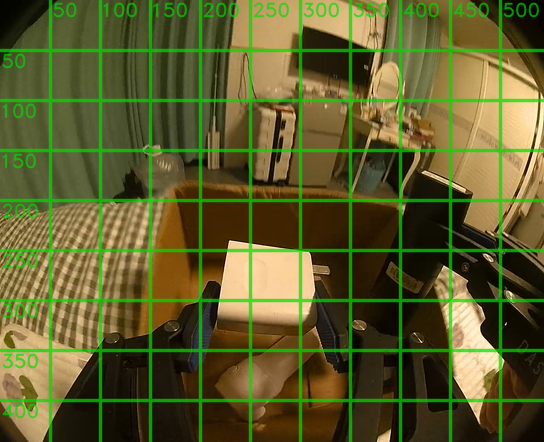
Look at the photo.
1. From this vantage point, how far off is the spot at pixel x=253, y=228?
~19.3 cm
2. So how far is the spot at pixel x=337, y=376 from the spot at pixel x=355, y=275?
~12.8 cm
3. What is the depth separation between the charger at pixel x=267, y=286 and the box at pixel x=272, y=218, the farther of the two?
~8.4 cm
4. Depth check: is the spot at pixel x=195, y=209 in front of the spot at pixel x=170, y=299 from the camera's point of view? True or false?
false
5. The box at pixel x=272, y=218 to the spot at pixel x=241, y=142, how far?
~183.4 cm
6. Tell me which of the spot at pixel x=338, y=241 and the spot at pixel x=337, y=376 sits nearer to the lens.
the spot at pixel x=337, y=376
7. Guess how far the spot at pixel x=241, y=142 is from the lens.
~181.0 cm
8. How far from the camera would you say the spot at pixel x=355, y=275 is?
~24.6 cm
